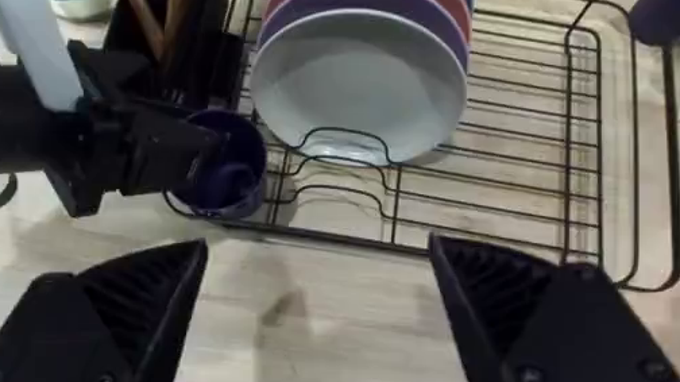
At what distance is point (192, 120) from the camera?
34.0cm

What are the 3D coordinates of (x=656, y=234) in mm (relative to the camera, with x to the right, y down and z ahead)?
(303, 42, 491)

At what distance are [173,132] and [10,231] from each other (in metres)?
0.264

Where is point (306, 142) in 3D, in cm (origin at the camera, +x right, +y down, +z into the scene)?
(-3.2, -4.6, 46.4)

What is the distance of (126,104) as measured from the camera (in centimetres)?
25.3

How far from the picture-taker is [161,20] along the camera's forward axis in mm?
408

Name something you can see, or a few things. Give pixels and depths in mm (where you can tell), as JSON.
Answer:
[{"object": "black wire dish rack", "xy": [575, 170]}, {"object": "white plate", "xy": [366, 81], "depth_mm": 409}, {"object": "dark navy-blue tumbler cup", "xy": [217, 169]}]

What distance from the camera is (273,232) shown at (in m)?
0.452

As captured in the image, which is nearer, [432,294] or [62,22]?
[432,294]

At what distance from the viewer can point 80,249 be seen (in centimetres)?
43.5

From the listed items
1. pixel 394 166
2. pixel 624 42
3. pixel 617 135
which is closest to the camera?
pixel 394 166

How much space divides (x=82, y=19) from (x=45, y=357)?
0.491 meters

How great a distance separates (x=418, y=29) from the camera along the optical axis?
0.343 metres

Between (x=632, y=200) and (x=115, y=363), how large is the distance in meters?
0.515

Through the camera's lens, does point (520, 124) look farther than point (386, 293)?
Yes

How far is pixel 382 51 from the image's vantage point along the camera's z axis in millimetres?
383

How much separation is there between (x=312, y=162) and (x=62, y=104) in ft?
0.881

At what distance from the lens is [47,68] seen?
220 mm
